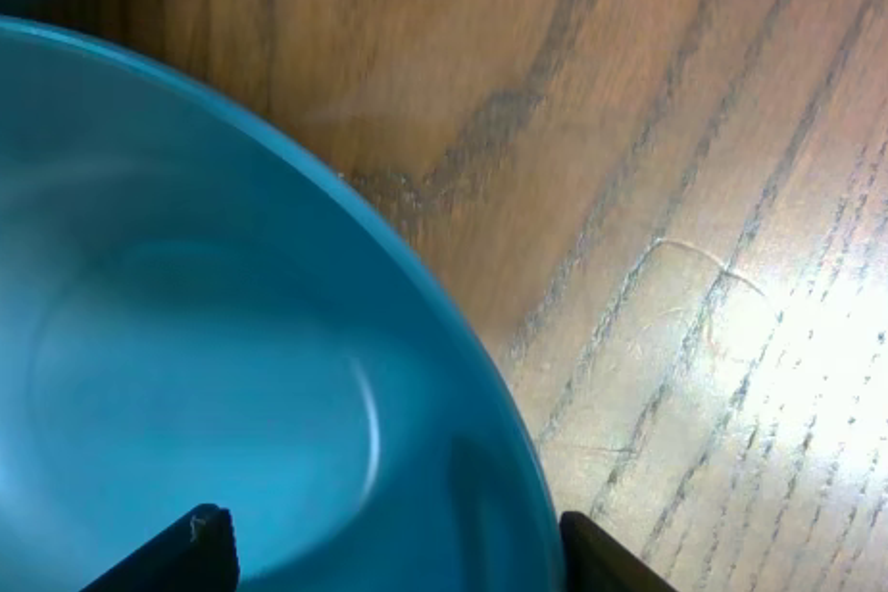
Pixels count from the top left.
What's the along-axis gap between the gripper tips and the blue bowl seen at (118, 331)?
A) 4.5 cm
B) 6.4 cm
B) 6.4 cm

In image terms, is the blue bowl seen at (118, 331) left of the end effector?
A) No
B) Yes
B) Yes

